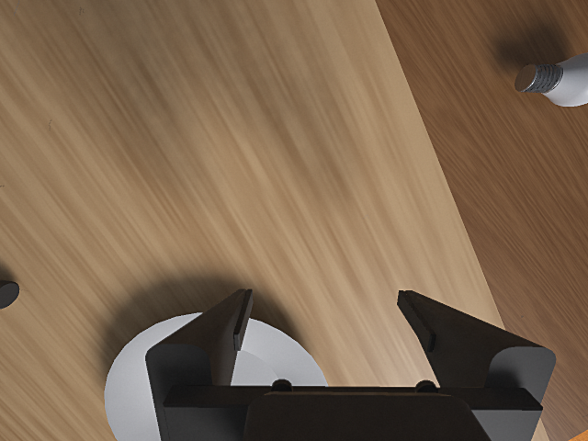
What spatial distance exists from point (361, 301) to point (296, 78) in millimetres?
132

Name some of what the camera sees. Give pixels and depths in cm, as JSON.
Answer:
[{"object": "bulb", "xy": [557, 81], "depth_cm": 11.6}]

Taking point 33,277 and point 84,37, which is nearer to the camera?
point 84,37

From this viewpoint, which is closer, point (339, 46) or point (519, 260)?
point (339, 46)

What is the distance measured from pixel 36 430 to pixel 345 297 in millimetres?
240

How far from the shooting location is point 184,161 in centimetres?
13.9

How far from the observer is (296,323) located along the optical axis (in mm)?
162

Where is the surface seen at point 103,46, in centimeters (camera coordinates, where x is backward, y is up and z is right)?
(-12.6, 8.6, -9.4)

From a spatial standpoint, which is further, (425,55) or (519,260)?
(519,260)

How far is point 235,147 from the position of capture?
0.451 feet

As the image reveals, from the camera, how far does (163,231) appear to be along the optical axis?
0.148m

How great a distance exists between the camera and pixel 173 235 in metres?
0.149

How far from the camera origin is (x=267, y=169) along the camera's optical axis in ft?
0.460

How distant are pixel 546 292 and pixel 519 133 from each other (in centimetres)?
10.0

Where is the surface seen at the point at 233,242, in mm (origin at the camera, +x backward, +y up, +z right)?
(-150, -13, -35)

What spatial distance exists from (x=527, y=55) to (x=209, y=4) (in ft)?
0.522

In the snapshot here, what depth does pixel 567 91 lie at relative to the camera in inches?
4.62

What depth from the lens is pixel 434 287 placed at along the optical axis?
156mm
